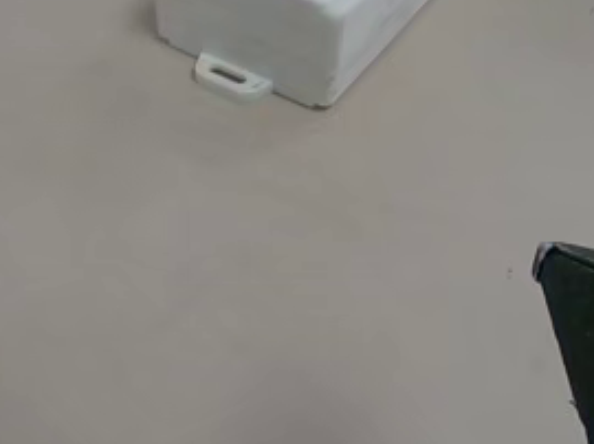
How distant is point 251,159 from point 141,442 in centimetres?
8.0

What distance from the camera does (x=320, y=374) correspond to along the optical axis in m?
0.172

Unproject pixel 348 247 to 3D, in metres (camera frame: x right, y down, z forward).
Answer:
(0.011, 0.006, 0.197)

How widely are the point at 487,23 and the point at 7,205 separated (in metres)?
0.143

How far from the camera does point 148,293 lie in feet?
0.600

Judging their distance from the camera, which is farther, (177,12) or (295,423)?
(177,12)

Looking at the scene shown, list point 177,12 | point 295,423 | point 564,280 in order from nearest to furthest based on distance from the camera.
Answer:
point 564,280 < point 295,423 < point 177,12

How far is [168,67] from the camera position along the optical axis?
9.07 inches

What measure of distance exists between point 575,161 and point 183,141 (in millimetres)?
95

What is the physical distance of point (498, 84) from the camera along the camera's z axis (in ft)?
0.782

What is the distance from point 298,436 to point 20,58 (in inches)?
5.14

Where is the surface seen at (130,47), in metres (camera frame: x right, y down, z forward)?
(-0.046, -0.048, 0.235)

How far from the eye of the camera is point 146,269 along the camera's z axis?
0.188 meters

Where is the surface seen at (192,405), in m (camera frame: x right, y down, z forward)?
(-0.020, 0.035, 0.164)

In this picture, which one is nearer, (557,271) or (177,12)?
(557,271)

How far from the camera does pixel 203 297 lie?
0.603 feet

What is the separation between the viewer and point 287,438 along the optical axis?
161 millimetres

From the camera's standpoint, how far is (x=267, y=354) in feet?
0.573

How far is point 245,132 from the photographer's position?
218 mm

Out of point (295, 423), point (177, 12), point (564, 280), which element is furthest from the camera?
point (177, 12)

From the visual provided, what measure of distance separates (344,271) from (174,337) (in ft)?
0.132

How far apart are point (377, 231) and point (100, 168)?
0.067 metres
